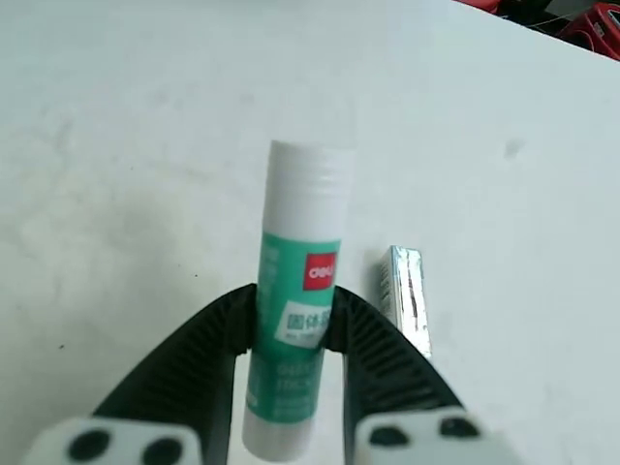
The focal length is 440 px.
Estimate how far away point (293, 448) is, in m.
0.127
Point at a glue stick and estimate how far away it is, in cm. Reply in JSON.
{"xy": [298, 320], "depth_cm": 11.8}
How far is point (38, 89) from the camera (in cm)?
22.4
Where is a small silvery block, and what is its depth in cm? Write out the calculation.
Pixel: (407, 296)
Edge pixels: (379, 306), (425, 301)
Span in pixels = sqrt((425 - 379)**2 + (306 - 301)**2) = 46 px
Physical span ~ 2.1 cm
Depth = focal length * physical span / span in pixels = 440 * 2.1 / 46 = 20.1 cm
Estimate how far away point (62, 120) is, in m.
0.217
